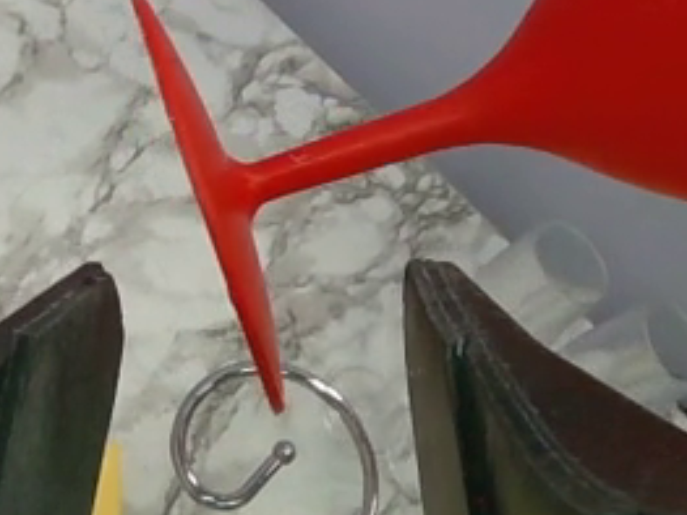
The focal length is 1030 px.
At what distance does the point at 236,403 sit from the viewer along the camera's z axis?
658 mm

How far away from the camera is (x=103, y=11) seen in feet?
2.504

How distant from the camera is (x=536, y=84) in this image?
0.566 ft

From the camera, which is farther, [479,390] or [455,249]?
[455,249]

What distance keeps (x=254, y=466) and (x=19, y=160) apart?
24.7 cm

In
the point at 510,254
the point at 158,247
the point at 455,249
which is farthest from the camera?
the point at 455,249

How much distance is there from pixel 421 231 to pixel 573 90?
66.3cm

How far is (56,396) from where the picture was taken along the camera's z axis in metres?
0.110

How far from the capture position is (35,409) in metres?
0.102

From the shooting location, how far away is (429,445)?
125 mm

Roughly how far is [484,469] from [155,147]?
66.0 centimetres

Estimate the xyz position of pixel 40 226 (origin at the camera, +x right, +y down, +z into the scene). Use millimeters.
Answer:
(-192, -20, 643)

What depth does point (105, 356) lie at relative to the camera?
0.460 feet

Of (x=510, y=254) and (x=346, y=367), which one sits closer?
(x=510, y=254)

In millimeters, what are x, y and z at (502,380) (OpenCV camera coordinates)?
(15, 11, 99)

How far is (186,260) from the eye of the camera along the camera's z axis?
27.22 inches

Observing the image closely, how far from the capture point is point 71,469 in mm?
118

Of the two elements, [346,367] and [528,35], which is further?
[346,367]

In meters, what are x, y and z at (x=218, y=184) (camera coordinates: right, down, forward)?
(-0.020, -0.012, 0.160)

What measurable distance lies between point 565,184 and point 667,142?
727 mm

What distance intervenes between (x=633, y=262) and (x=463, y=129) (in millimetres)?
756

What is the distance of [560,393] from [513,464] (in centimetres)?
1.7

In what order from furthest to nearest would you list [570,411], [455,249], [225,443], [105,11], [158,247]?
[455,249] → [105,11] → [158,247] → [225,443] → [570,411]
